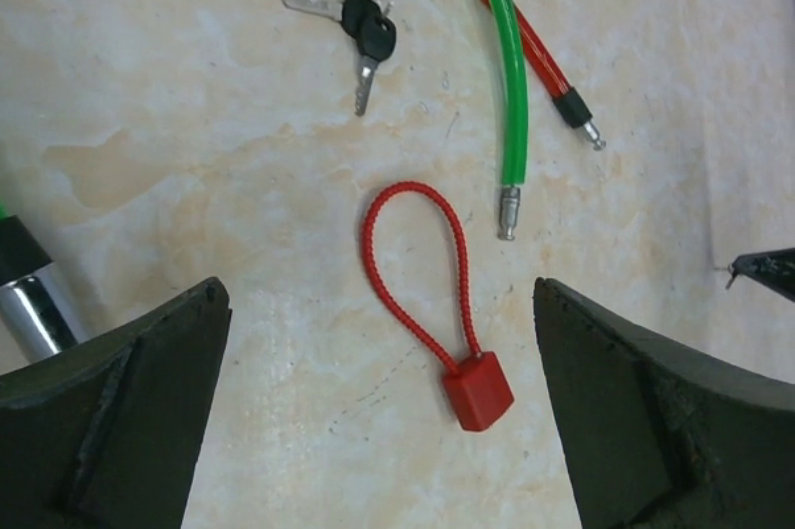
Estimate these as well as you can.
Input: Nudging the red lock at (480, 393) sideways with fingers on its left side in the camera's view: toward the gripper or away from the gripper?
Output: away from the gripper
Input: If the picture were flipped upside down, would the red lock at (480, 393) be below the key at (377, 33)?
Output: no
